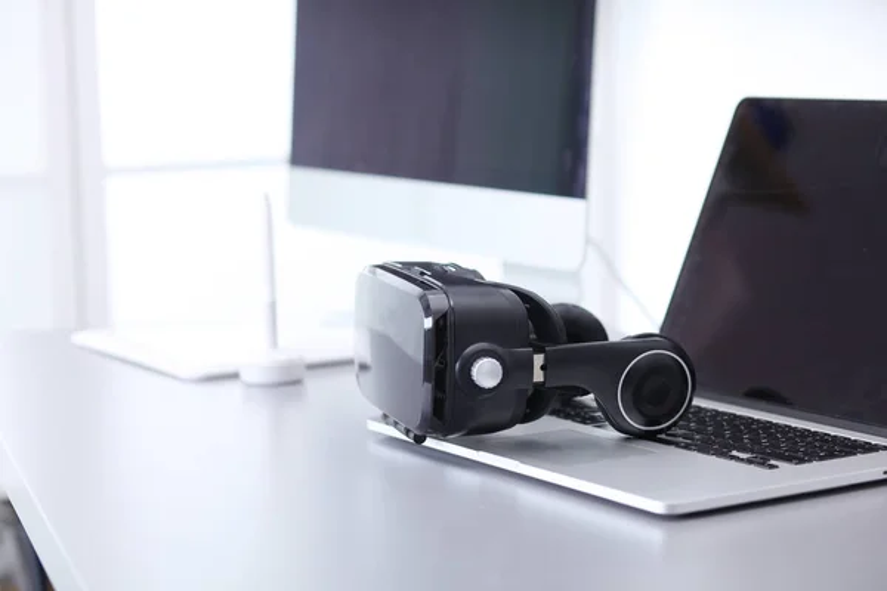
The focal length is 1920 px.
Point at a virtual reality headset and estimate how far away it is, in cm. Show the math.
Location: (500, 356)
Endpoints: (355, 330), (692, 389)
Apparent span = √((692 - 355)² + (389 - 330)²) = 342 px
Real span ≈ 25.0 cm
Distance from the camera = focal length × real span / apparent span = 1920 × 25.0 / 342 = 140.4 cm
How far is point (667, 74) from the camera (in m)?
2.002
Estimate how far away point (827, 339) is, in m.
1.553
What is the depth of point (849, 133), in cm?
160.2
